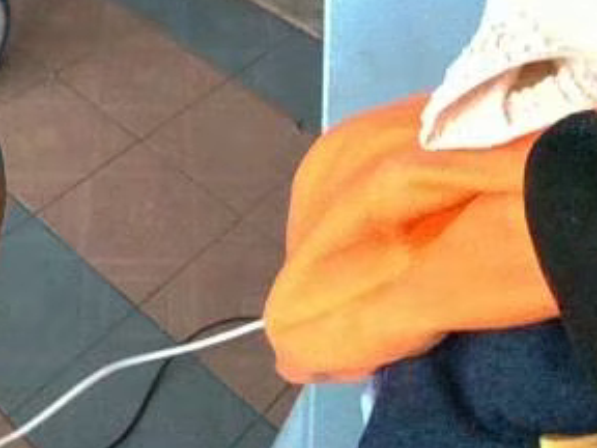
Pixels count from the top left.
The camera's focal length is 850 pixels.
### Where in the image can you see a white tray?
not in frame

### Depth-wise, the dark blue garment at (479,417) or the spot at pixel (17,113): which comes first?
the dark blue garment at (479,417)

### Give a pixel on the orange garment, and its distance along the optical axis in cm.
(417,243), 25.0 cm

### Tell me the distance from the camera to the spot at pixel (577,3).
16.6 cm

